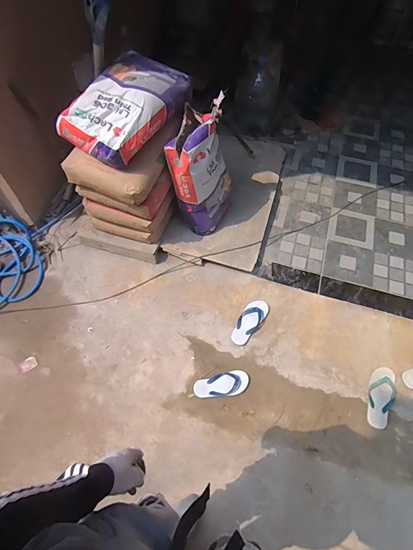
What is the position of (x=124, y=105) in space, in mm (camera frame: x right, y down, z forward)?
(-334, -694, 1292)

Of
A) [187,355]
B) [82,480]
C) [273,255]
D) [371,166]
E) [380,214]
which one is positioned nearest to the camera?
[82,480]

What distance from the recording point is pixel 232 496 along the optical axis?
1282mm

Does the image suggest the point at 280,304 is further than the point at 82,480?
Yes

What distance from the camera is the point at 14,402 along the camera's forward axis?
1483 mm

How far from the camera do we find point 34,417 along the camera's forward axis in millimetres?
1452

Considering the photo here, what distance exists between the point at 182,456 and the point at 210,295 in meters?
0.767

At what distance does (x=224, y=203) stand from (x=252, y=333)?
2.382ft

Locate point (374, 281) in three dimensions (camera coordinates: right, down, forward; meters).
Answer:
(0.921, 0.038, 1.726)

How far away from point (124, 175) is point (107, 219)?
0.384 metres

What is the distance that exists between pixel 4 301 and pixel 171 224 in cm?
104.2

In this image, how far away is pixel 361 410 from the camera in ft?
4.713

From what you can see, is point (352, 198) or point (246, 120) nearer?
point (352, 198)

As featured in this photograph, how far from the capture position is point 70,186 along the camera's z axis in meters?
2.031

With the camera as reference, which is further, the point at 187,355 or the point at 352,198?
the point at 352,198

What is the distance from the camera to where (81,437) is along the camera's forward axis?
1.387 meters

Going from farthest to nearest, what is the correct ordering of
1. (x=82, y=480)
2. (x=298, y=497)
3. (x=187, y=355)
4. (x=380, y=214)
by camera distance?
(x=380, y=214) → (x=187, y=355) → (x=298, y=497) → (x=82, y=480)

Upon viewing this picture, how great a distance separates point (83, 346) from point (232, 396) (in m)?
0.793

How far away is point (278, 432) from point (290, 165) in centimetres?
177.8

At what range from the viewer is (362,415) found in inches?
56.20

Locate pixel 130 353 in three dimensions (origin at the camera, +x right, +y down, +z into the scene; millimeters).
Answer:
(-383, 395, 1584)

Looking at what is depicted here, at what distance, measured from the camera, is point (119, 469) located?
578 millimetres

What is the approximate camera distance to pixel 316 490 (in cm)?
128.6
